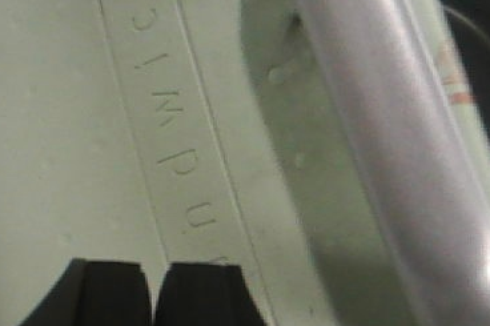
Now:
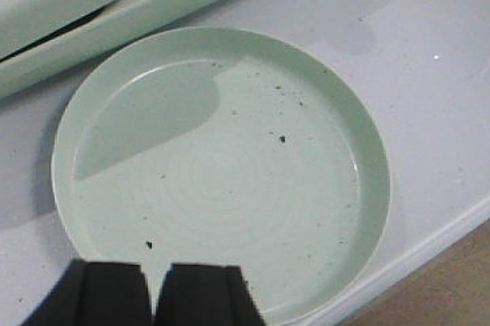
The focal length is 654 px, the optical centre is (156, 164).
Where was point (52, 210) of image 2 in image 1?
out of view
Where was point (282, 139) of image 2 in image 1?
out of view
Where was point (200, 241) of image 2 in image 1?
out of view
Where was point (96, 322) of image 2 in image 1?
on the gripper
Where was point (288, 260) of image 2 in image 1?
out of view
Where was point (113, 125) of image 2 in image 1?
out of view
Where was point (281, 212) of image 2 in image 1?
out of view
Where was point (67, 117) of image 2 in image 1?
out of view
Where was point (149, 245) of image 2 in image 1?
out of view
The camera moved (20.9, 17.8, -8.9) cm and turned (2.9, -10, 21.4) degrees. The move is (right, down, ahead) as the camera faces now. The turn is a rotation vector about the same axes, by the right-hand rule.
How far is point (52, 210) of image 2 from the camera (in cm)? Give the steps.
Same point in image 1: out of view, so can't triangulate
Estimated depth: about 36.6 cm
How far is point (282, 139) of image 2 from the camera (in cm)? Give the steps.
Same point in image 1: out of view, so can't triangulate
Estimated depth: about 39.2 cm
